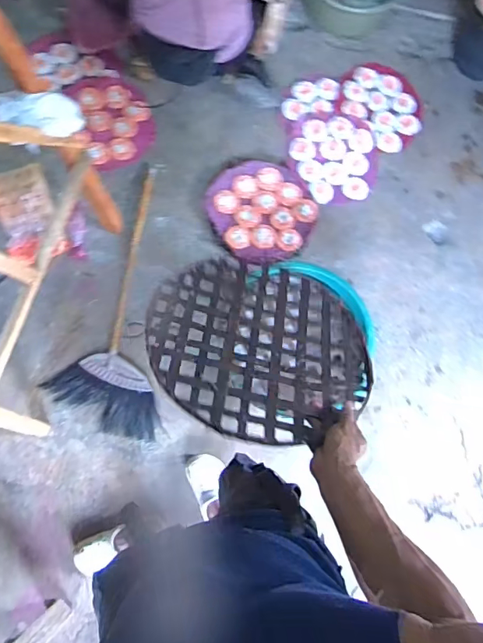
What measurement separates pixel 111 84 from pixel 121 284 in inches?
26.75

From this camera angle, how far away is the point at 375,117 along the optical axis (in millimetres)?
1621

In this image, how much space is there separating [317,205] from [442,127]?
1.956 feet

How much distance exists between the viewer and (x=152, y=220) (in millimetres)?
1524

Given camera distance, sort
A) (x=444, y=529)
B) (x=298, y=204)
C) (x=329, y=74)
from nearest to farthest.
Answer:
1. (x=444, y=529)
2. (x=298, y=204)
3. (x=329, y=74)

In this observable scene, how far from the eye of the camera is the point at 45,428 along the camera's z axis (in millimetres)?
1347

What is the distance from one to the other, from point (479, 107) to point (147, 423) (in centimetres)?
149.4

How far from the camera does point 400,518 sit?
1321mm

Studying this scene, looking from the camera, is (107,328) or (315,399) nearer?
(315,399)

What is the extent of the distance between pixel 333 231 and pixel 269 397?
97.4 centimetres

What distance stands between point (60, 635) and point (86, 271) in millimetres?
1019

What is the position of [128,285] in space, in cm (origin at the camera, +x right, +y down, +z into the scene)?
(-35.2, -11.3, 146.6)

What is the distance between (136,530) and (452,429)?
3.089 feet

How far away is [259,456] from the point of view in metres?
1.307

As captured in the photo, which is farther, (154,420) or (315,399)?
(154,420)

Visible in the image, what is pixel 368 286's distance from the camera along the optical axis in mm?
1472

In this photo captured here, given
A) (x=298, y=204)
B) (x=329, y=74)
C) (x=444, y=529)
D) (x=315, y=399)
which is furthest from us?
(x=329, y=74)

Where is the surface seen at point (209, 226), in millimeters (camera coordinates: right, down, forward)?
(-107, -313, 1550)

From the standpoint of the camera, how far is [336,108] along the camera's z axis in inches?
63.98

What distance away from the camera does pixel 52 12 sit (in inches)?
64.20

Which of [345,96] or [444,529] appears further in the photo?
[345,96]

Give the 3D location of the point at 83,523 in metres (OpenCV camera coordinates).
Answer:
(-0.443, 0.568, 1.316)

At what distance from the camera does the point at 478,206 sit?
155.8 centimetres
